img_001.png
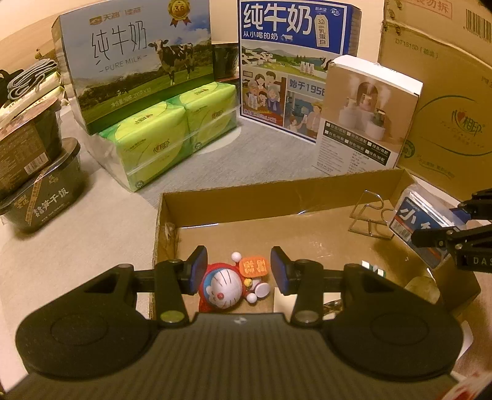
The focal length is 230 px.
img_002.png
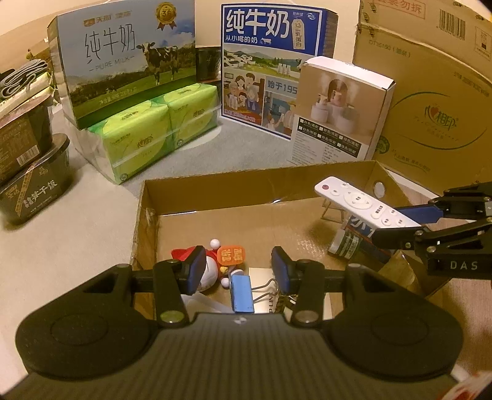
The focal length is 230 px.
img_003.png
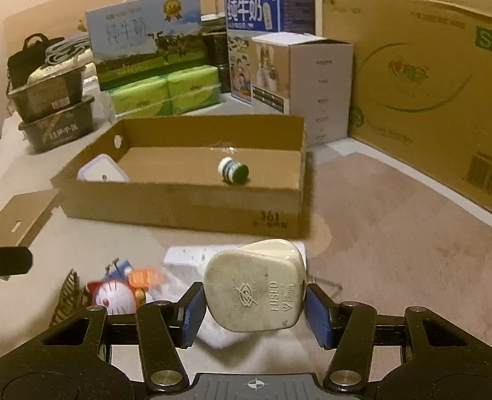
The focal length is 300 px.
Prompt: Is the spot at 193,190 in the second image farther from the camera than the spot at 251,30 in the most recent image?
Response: no

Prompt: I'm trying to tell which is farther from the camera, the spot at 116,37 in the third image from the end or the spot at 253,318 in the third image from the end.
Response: the spot at 116,37 in the third image from the end

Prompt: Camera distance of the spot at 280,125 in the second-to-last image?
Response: ~18.1 inches

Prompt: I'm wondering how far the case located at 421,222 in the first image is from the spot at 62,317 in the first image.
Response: ~10.2 inches

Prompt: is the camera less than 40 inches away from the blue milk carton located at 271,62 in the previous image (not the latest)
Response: yes

